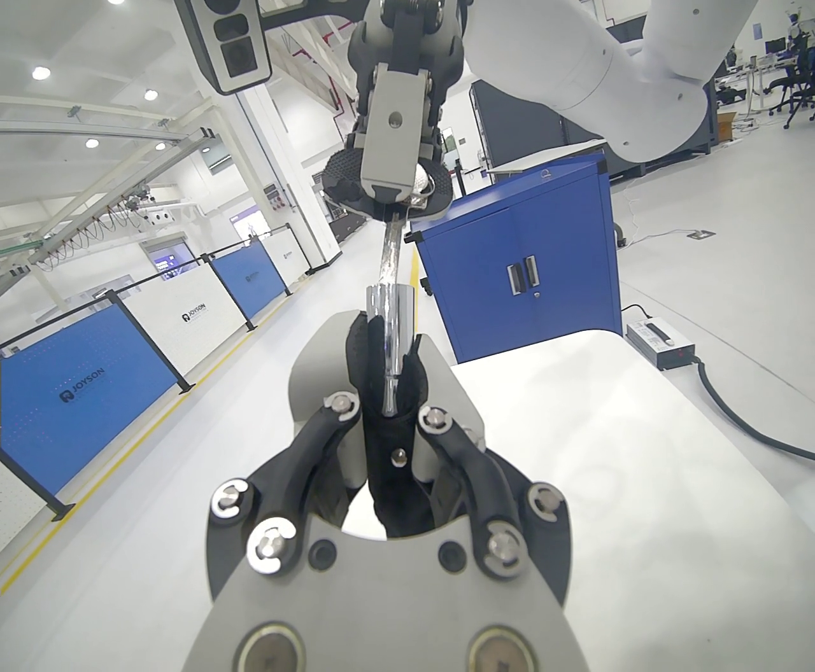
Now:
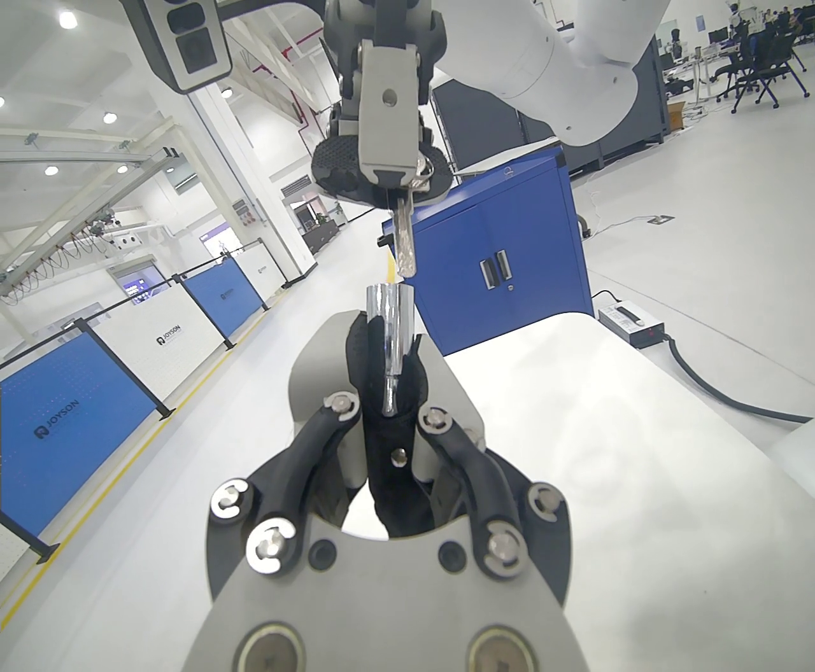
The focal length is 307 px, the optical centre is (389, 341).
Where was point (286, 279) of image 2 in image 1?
[310, 265]
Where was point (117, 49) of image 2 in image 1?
[161, 27]
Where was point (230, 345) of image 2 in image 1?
[252, 327]
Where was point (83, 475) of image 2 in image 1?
[103, 440]
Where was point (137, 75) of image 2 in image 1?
[179, 54]
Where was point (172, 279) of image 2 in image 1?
[200, 258]
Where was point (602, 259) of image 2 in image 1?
[636, 271]
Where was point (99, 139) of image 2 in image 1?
[139, 115]
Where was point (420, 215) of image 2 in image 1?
[450, 214]
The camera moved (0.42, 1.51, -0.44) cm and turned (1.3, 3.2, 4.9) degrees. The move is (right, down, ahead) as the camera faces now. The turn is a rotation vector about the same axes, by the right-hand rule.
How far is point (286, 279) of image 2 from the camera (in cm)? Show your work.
Same point in image 1: (310, 265)
Lens distortion: small
Corrected for the turn = (310, 265) rotated by (-1.3, -3.2, -4.9) degrees = (286, 279)
Shift in x = 286 - 286 = 0 px, too small to triangulate
Depth by eye: about 617.2 cm
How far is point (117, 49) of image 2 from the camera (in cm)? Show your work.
Same point in image 1: (161, 27)
Lens distortion: too large to triangulate
Depth by eye: about 337.6 cm
